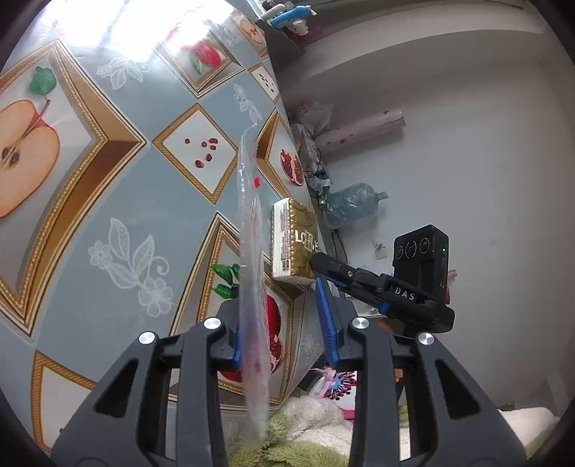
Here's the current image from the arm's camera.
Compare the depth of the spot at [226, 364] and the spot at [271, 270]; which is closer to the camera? the spot at [226, 364]
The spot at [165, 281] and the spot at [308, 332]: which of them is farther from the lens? the spot at [308, 332]
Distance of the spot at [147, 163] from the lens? 11.4 centimeters
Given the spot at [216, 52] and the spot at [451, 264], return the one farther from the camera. the spot at [451, 264]
